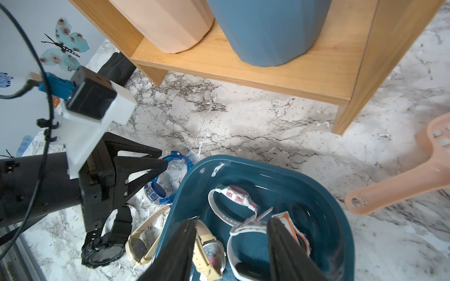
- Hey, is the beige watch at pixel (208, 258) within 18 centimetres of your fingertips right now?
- yes
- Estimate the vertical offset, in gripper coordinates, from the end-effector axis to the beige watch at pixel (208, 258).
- 11.5 centimetres down
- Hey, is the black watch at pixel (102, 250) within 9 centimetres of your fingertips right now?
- no
